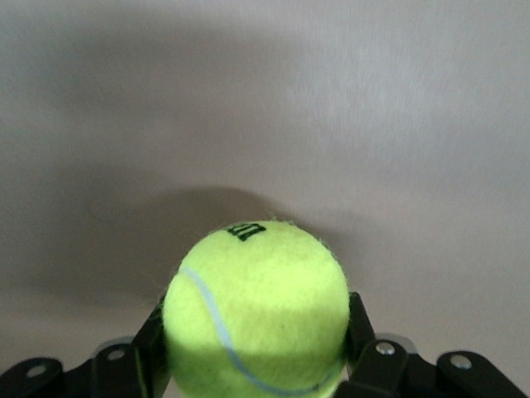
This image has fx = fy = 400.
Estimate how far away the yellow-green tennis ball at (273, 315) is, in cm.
13.4
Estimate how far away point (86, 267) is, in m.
0.175
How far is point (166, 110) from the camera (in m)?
0.162
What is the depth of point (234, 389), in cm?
12.0
